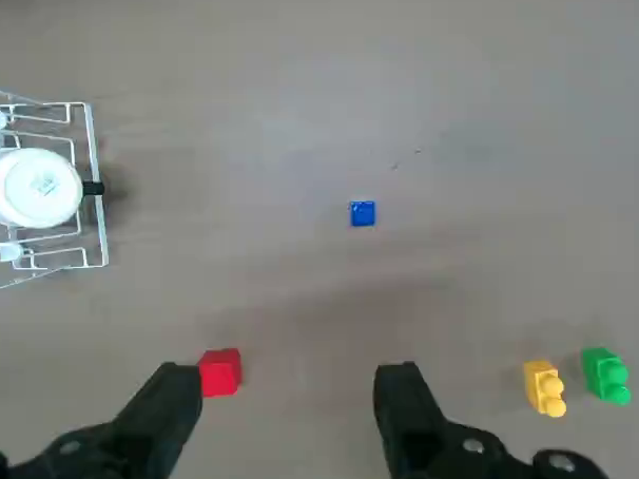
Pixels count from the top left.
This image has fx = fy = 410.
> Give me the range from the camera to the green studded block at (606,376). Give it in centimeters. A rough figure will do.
Approx. 55 cm
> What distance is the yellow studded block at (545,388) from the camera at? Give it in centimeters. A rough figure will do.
Approx. 55 cm
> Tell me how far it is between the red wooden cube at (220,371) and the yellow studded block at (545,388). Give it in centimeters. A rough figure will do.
Approx. 44 cm
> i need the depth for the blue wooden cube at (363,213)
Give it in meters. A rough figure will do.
Approx. 0.54 m
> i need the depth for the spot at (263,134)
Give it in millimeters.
Approx. 557 mm
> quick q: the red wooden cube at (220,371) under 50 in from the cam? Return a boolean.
True
